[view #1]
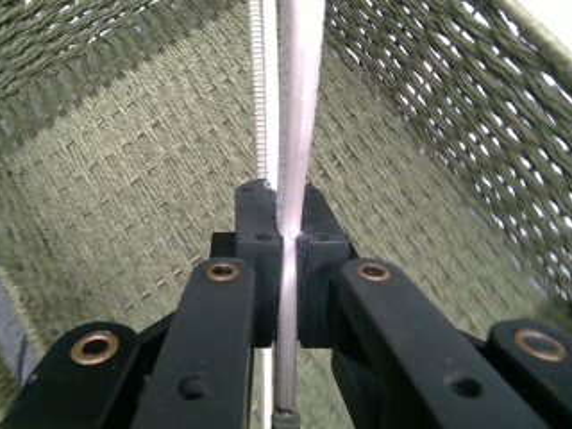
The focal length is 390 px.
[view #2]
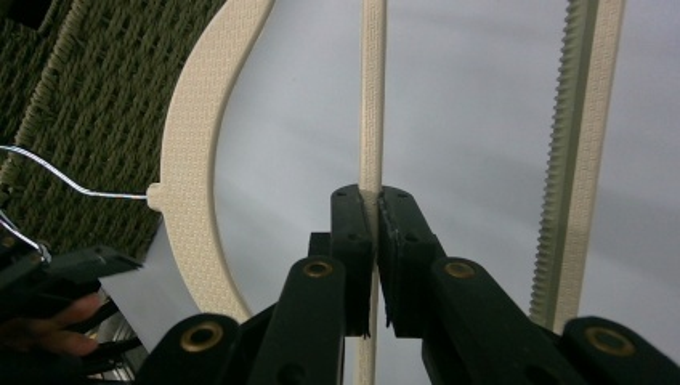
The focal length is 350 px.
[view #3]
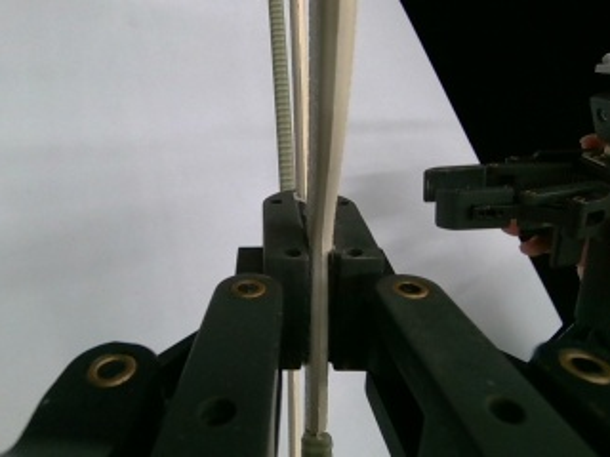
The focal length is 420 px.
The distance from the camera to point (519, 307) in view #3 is 477 mm.
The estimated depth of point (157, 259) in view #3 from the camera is 218 mm.
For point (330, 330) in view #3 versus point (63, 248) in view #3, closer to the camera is point (330, 330) in view #3.
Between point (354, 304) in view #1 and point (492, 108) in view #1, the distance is 182 mm.
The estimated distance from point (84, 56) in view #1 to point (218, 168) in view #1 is 141 mm.
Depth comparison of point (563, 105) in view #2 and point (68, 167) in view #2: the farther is point (68, 167) in view #2.
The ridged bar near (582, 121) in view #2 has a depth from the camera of 78 mm.
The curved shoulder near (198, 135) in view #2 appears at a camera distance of 85 mm.
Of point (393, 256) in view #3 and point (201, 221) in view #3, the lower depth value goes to point (201, 221) in view #3.
